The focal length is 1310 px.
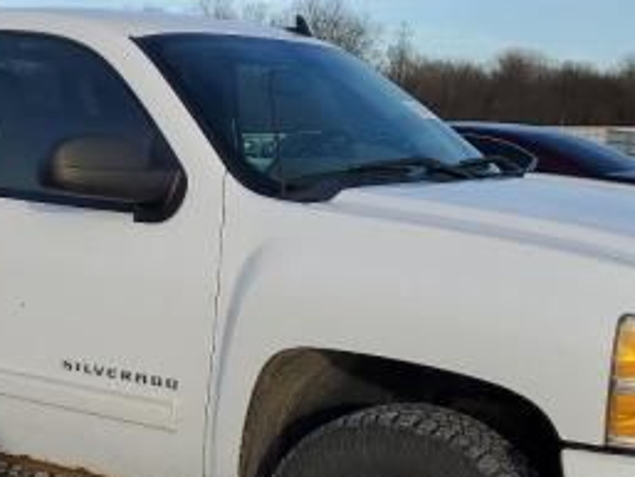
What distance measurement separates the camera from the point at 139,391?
4019mm

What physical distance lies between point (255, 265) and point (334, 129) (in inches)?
33.2

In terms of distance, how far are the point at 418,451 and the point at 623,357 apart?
0.60 meters

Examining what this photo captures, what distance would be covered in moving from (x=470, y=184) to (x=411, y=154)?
32 cm

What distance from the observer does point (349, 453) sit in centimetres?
363

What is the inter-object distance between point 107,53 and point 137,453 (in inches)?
51.6

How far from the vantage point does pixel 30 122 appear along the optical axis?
4.41m

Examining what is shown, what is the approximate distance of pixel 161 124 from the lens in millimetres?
4111

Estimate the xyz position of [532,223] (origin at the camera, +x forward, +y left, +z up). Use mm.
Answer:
(3705, -589, 37)

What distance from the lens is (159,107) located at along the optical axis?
13.6 ft

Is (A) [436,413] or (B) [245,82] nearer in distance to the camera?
(A) [436,413]

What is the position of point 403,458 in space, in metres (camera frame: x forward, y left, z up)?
(3.55, -0.23, -0.59)

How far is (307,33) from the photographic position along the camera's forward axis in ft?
18.8

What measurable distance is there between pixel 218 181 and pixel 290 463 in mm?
870

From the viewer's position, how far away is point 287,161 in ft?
13.7

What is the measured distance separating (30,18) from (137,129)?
0.72 metres

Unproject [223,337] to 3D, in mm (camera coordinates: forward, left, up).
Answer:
(3851, 277, -290)

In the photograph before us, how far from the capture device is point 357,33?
7939 centimetres

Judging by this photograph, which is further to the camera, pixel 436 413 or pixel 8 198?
pixel 8 198

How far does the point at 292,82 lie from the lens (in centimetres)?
462
